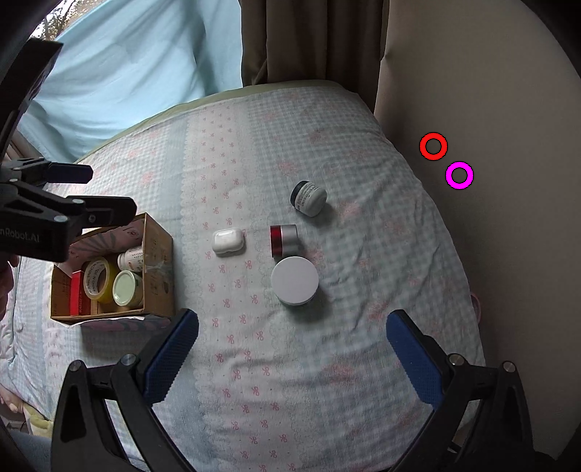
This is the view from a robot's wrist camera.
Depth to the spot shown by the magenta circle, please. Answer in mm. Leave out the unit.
435

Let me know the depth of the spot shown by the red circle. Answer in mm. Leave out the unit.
498

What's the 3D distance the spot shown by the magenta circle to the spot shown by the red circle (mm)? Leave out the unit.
126

